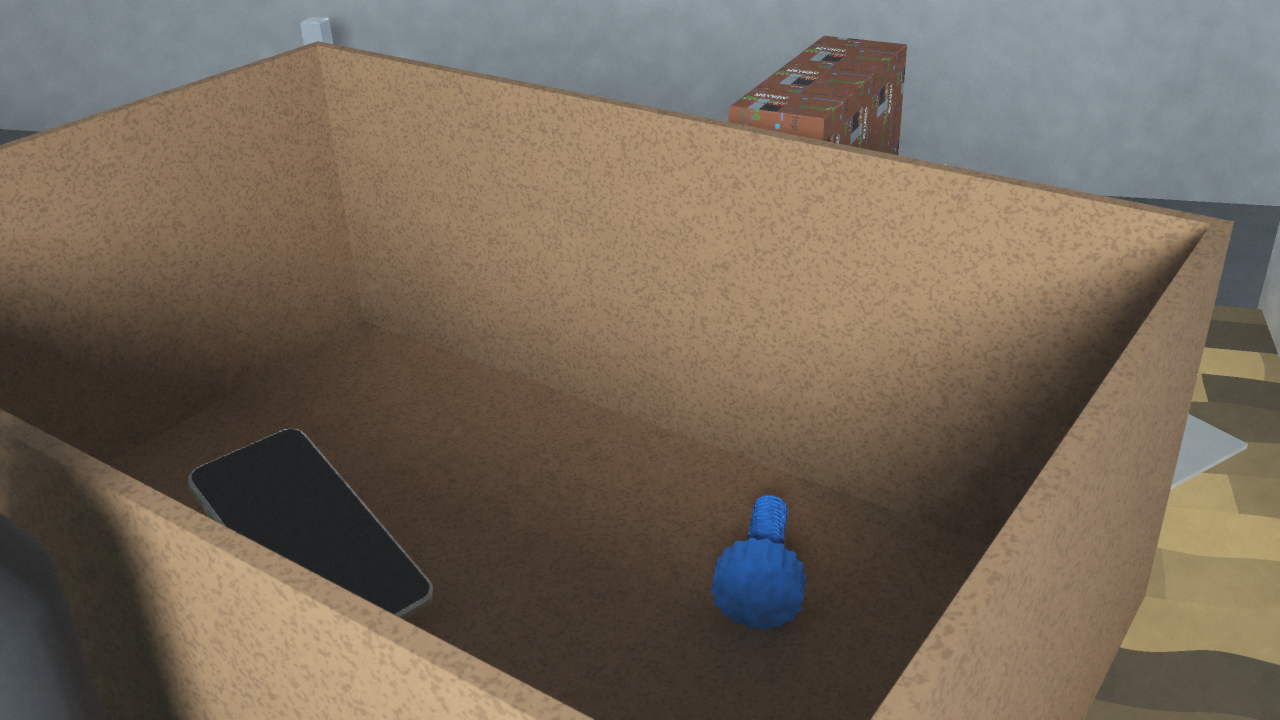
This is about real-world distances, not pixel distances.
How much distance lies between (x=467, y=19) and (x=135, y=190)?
247.8 centimetres

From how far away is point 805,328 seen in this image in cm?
69.8

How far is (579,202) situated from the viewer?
2.485 ft

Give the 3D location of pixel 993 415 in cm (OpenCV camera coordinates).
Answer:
(19.0, 3.0, 65.0)

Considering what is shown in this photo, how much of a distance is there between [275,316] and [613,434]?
0.880ft

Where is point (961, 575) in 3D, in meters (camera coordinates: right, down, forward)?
(0.178, 0.119, 0.668)

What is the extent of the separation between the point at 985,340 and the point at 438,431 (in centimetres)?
36.6

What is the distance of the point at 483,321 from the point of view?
862 millimetres

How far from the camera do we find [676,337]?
0.760 metres

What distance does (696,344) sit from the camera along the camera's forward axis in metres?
0.753

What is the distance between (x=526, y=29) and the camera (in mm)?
3078

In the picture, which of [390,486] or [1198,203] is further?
[1198,203]

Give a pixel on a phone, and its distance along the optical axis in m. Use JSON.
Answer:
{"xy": [310, 519], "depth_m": 0.652}

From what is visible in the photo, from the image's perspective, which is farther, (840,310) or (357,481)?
(357,481)

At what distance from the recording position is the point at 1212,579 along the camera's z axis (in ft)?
2.174

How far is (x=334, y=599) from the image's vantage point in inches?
13.51

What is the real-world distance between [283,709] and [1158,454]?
38.7 centimetres

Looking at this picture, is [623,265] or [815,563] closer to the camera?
[815,563]
